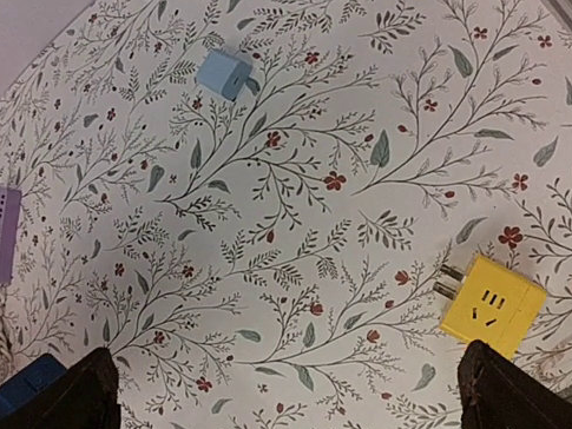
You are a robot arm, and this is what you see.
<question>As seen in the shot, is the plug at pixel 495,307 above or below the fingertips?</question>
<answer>above</answer>
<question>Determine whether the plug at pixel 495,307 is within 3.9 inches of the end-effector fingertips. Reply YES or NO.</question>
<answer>NO</answer>
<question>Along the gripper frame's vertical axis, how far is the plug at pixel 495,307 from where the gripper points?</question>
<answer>3.9 inches down</answer>
